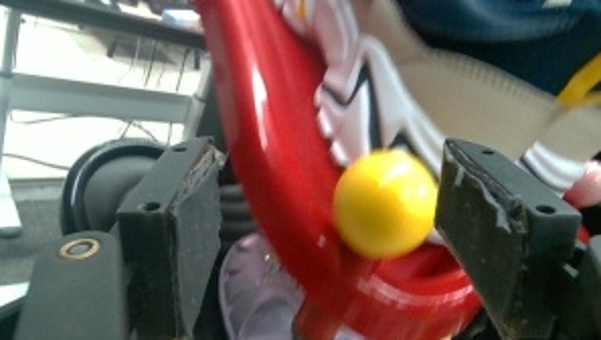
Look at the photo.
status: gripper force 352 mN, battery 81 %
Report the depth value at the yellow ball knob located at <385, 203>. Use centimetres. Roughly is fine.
13

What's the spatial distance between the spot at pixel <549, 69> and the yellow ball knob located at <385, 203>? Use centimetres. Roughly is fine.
8

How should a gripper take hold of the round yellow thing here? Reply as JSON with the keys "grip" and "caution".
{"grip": "close the jaws gently on opposite sides, centred on its middle", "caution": "it looks smooth and rounded, so it could slip if held off-centre"}

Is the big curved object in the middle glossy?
Yes, it's shiny.

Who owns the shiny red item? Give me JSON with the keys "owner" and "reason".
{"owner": null, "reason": "can't tell, as a photo doesn't show who it belongs to"}

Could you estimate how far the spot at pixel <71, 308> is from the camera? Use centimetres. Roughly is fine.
6

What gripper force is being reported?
352 mN

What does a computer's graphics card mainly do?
Renders images for the display.

